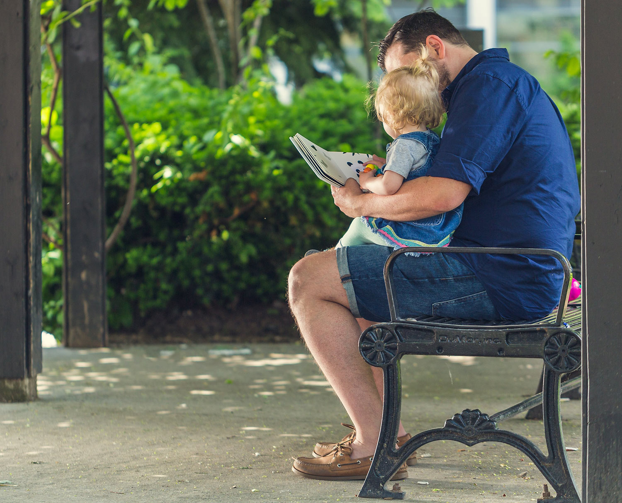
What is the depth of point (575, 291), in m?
6.383
